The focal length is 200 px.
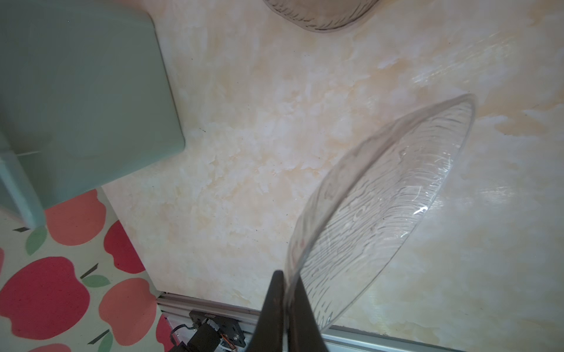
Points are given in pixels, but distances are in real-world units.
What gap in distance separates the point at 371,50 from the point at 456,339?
0.318 m

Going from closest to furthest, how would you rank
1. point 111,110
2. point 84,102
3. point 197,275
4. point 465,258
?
point 465,258
point 84,102
point 111,110
point 197,275

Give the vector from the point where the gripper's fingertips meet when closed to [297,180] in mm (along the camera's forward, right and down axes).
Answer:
(168, 18, -35)

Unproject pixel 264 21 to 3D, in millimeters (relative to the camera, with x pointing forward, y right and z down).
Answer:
(218, -23, -152)

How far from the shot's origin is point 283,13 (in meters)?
0.202

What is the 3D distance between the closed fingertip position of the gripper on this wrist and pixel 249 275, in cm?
32.9

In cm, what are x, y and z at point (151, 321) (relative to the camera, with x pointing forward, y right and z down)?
(66.6, -45.3, 48.8)

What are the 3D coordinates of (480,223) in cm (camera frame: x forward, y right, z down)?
(18.5, 18.3, 4.9)

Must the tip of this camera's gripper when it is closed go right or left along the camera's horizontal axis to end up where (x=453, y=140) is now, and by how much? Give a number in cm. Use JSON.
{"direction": "right", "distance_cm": 15.0}

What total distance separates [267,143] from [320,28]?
0.445 feet

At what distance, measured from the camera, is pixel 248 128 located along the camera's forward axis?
0.896ft

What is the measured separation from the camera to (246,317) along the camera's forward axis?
1.443 ft

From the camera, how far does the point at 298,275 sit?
0.086 metres

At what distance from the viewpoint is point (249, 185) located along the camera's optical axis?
0.305 metres

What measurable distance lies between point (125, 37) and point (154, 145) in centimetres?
13.6

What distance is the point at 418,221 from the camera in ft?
0.684

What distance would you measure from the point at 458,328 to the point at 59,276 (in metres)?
0.866

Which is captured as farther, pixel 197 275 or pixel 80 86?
pixel 197 275

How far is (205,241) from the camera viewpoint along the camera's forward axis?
41.7cm

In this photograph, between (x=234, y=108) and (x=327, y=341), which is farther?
(x=327, y=341)

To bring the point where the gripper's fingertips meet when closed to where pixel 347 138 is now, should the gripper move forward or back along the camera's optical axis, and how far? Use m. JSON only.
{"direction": "forward", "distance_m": 0.122}

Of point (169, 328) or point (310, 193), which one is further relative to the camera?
point (169, 328)

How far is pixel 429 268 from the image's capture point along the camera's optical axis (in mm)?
219

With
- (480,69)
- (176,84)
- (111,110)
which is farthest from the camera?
(176,84)

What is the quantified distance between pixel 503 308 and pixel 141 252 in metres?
0.784

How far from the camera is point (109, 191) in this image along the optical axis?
22.43 inches

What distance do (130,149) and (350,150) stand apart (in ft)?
0.943
